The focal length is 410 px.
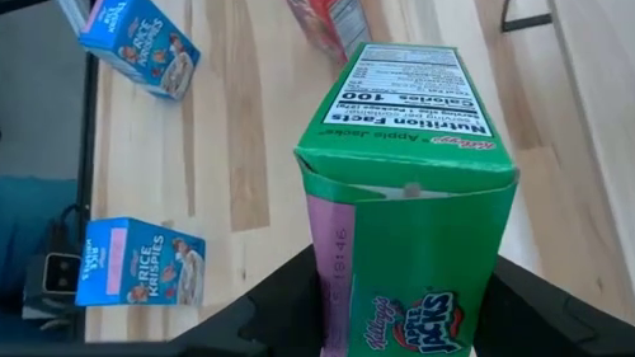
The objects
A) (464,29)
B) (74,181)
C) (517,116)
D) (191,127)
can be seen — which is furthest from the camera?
(74,181)

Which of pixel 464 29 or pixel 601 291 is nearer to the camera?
pixel 601 291

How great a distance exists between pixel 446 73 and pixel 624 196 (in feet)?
0.594

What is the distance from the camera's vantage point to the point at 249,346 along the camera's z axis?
0.057 metres

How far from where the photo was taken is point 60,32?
6.231 feet

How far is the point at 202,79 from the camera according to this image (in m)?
0.545

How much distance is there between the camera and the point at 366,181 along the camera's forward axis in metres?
0.076

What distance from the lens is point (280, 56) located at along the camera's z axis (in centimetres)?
52.1

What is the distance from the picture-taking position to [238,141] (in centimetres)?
50.3

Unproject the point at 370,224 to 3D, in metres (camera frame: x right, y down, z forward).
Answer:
(0.010, 0.009, 0.078)

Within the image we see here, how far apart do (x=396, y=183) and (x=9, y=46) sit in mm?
2412

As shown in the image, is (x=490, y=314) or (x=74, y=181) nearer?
(x=490, y=314)

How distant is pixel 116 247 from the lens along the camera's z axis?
0.361 metres

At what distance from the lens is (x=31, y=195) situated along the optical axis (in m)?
0.787

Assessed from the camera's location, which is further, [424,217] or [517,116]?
[517,116]

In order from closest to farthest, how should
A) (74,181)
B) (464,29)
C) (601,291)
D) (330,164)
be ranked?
1. (330,164)
2. (601,291)
3. (464,29)
4. (74,181)

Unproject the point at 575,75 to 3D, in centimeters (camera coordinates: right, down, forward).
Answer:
(17.3, -6.9, 26.1)

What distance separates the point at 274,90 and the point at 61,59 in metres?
1.733

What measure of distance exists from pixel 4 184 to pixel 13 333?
0.875 feet

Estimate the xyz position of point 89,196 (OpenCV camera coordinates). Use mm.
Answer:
(-286, 23, 544)

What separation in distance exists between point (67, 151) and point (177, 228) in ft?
4.728

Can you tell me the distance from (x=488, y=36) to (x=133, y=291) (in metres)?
0.440

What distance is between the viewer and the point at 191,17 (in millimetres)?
581
